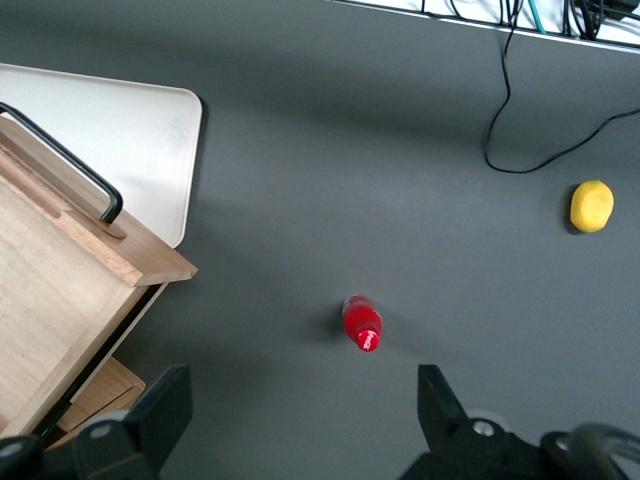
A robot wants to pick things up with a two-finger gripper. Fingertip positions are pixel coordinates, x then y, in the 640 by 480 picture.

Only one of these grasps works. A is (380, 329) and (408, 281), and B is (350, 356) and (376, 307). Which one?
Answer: B

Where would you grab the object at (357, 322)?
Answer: [[343, 338], [386, 321]]

